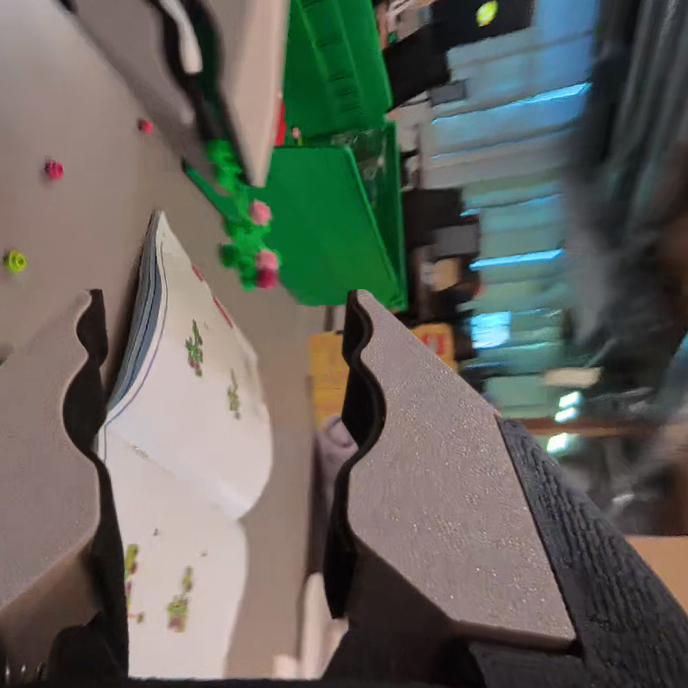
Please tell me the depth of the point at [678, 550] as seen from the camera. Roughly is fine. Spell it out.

Fifty-four centimetres

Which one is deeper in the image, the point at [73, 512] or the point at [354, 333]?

The point at [354, 333]

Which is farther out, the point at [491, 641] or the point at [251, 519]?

The point at [251, 519]

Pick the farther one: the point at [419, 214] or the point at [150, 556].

The point at [419, 214]

